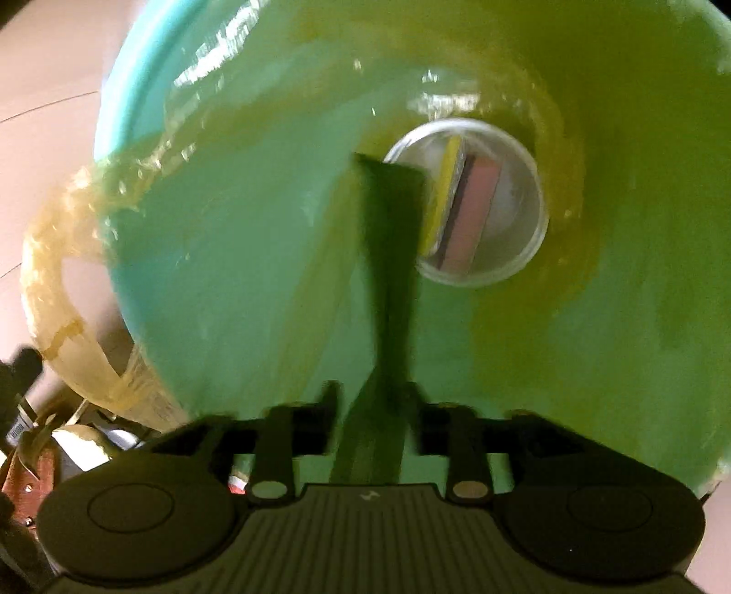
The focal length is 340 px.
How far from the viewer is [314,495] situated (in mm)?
55

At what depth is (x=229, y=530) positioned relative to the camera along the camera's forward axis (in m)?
0.04

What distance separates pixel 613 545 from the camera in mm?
34

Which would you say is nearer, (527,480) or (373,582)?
(373,582)

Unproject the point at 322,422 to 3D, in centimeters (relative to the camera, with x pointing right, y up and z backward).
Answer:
(-1.4, -3.3, -9.4)

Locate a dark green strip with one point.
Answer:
(389, 256)

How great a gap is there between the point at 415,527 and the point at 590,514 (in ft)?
0.10

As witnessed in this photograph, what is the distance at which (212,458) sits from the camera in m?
0.06

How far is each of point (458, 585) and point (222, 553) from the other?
34mm

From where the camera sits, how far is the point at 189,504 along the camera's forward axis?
0.05m

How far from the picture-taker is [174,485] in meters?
0.05

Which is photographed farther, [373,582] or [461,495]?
[461,495]

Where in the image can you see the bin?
(136,114)

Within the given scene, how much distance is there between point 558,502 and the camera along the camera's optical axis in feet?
0.15

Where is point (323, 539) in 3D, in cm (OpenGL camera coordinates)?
(-0.7, -3.5, -4.3)

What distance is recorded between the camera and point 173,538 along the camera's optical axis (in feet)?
0.12

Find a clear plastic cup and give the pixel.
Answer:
(511, 215)

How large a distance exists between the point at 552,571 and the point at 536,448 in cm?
3.8
